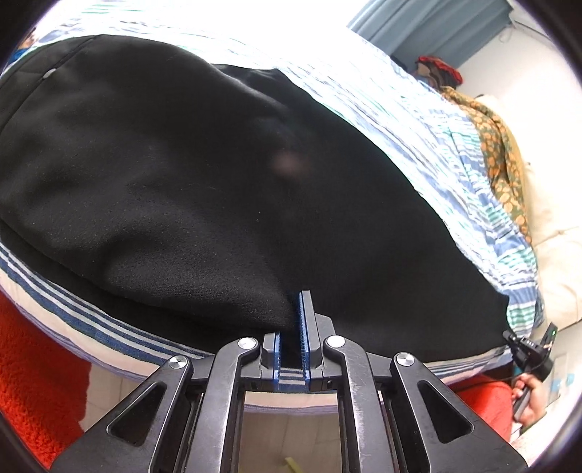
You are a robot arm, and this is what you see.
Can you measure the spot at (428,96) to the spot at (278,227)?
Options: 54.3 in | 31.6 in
54.3 in
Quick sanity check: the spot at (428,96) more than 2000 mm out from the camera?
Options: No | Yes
No
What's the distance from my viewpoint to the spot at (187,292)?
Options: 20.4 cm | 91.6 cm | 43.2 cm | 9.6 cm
9.6 cm
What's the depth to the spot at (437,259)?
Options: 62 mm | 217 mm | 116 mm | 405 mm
217 mm
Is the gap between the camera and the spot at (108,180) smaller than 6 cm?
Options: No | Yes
No
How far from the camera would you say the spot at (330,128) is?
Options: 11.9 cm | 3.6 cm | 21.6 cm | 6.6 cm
21.6 cm
